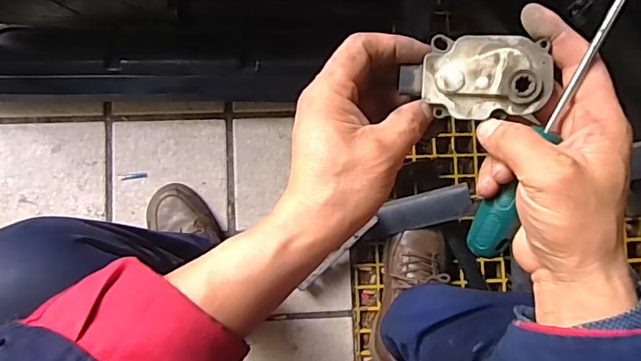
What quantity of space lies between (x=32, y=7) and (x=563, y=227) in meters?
0.916

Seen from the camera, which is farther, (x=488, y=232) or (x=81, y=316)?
(x=488, y=232)

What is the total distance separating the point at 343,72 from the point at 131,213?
2.229 ft

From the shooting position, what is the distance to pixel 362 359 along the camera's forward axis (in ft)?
2.969

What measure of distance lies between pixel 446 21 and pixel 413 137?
2.283 ft

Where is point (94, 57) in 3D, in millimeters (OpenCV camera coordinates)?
(-385, -210, 871)

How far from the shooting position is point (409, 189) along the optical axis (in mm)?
931

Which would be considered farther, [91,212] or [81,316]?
[91,212]

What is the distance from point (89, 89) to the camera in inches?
35.31

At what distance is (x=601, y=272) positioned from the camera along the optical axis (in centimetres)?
29.6

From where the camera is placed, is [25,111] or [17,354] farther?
[25,111]

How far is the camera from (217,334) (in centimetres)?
31.8

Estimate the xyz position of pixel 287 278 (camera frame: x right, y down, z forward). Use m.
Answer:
(-0.021, 0.062, 0.326)

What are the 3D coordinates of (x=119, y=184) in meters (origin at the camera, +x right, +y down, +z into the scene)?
(-0.356, 0.007, 0.902)

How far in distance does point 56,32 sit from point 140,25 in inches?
5.48

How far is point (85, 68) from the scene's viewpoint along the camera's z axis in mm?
876

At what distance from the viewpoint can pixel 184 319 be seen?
12.04 inches

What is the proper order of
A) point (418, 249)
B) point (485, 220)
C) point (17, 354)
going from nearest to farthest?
point (17, 354) → point (485, 220) → point (418, 249)

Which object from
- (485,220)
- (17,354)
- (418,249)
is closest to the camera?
(17,354)

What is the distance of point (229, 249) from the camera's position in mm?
323

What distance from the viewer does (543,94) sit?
323 millimetres

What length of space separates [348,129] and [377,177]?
34 mm

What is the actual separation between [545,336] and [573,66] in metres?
0.169
